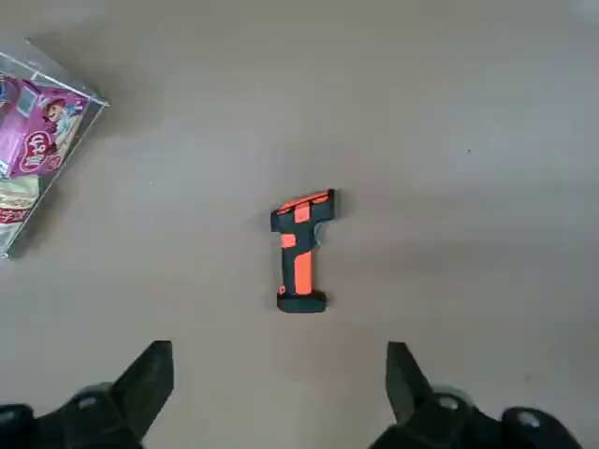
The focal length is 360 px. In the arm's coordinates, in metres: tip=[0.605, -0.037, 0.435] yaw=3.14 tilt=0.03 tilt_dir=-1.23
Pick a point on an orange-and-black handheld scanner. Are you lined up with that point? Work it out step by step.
Orange-and-black handheld scanner: at (296, 219)
Spot straight below the gripper: (302, 236)
Error right in the image ~ -0.009 m
Error up in the image ~ 0.026 m
Image right, in the arm's axes = (cos(yaw), sin(yaw)) = (cos(3.14), sin(3.14)) = (-1.000, 0.002)
Image up, in the arm's axes = (-sin(yaw), cos(yaw)) = (-0.002, -1.000)
Move = error right * image right + error up * image up = -0.009 * (-1.000, 0.002) + 0.026 * (-0.002, -1.000) = (0.009, -0.026) m
Target = tip + move = (0.605, -0.037) + (0.009, -0.026) = (0.614, -0.063) m
Distance to move = sqrt(0.009**2 + (-0.026)**2) = 0.028 m
Lined up (within 0.02 m)? 0.028 >= 0.02, so no
